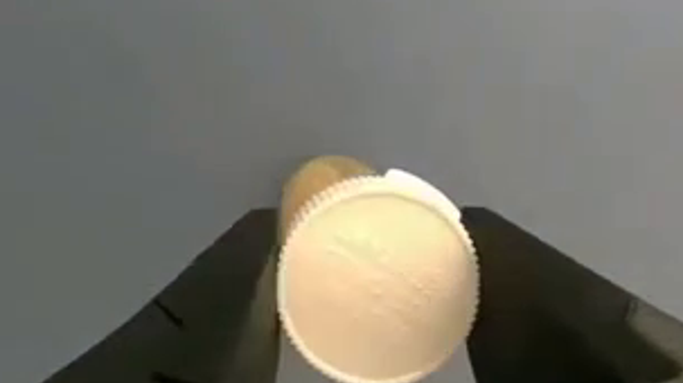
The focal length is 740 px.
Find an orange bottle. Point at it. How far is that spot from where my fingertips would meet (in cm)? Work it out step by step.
Where the fingertips would meet: pixel (388, 249), depth ~ 10.9 cm
Orange bottle: pixel (375, 275), depth ~ 8.9 cm
Ahead = object depth - fingertip depth = 8.9 - 10.9 = -2.0 cm
Right of the fingertips ~ -0.4 cm
Down from the fingertips ~ 0.0 cm
Distance = sqrt(ahead**2 + right**2 + down**2) = sqrt((-2.0)**2 + (-0.4)**2 + 0.0**2) = 2.0 cm
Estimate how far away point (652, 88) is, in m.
0.167
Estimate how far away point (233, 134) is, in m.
0.153
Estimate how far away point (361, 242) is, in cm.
8.9
